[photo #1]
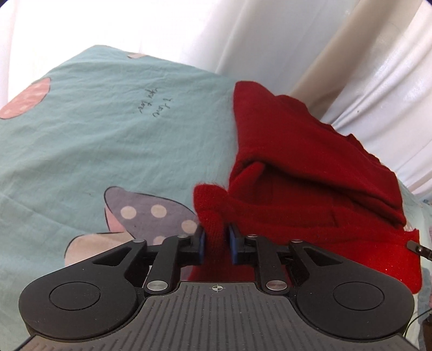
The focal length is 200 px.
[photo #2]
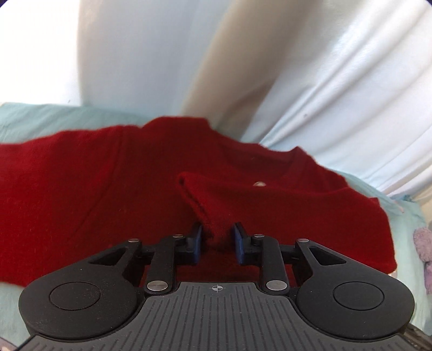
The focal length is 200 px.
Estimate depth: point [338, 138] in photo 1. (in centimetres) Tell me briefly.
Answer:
34cm from the camera.
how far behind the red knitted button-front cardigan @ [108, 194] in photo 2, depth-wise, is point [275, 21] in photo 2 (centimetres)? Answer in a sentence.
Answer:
That's about 3cm.
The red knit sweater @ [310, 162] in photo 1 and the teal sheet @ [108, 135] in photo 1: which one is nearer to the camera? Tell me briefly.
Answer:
The teal sheet, I think.
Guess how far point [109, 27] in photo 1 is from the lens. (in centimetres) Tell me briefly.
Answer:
About 33cm from the camera.
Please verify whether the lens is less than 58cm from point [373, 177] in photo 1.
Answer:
yes
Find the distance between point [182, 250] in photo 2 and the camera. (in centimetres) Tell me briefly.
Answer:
9cm.
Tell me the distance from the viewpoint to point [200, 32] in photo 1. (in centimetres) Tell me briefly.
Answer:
Maybe 34cm.
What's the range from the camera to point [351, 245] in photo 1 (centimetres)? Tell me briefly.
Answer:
22cm.
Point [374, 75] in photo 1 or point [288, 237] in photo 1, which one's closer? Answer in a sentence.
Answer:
The closer one is point [288, 237] in photo 1.
